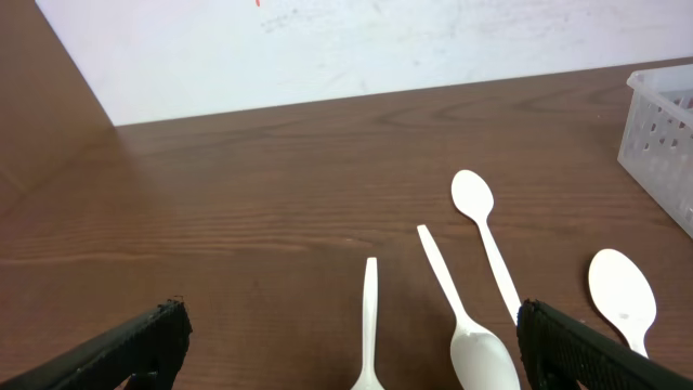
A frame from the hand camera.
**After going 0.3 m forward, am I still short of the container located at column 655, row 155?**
no

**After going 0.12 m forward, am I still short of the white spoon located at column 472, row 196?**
yes

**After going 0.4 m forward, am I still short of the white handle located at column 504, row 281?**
no

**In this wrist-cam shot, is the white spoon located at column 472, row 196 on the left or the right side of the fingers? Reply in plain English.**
Right, that's it.

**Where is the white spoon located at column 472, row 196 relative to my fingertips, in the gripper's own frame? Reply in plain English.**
In the end effector's own frame, reaching the white spoon located at column 472, row 196 takes a move of 0.123 m right, 0.082 m down and 0.242 m forward.

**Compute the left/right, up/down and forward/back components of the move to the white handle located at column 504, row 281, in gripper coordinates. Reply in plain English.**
The gripper should go 0.122 m right, 0.109 m down and 0.147 m forward.

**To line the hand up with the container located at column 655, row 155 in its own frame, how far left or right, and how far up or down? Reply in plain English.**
In the end effector's frame, pointing the fingers straight at the container located at column 655, row 155 calls for a shift of 0.267 m right and 0.030 m down.

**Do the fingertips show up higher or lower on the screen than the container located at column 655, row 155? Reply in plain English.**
The fingertips are lower in the photo.

